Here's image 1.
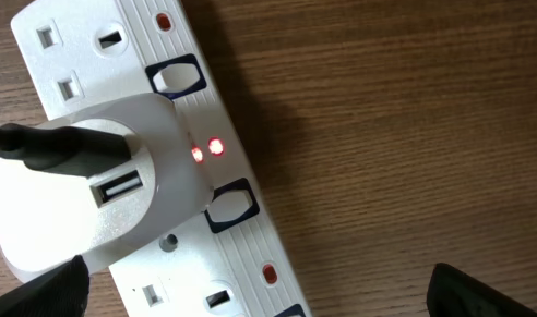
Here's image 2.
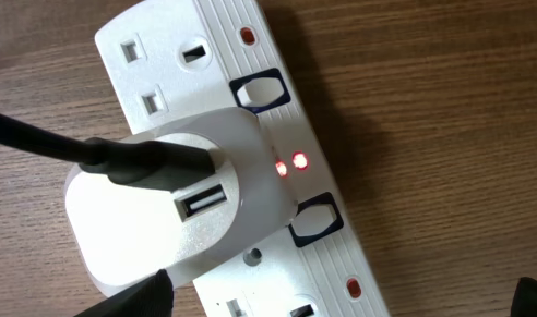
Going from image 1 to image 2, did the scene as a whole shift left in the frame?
no
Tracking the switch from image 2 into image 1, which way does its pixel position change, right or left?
left
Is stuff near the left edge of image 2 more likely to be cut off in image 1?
yes
